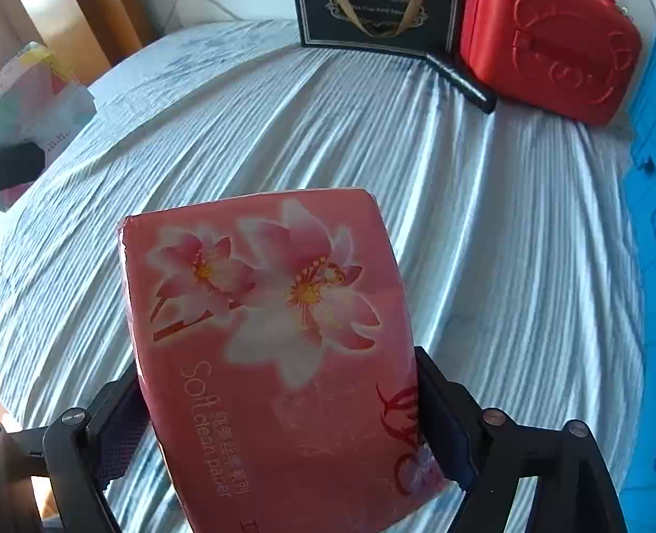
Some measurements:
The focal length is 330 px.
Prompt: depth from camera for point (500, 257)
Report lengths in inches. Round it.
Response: About 12in

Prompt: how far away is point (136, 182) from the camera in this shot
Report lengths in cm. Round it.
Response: About 38cm

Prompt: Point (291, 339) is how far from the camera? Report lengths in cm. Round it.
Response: About 9cm

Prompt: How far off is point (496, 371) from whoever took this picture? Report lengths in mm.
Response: About 265mm

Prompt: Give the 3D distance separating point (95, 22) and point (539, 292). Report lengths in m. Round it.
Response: About 1.10m

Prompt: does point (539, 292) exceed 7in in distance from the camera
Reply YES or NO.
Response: YES

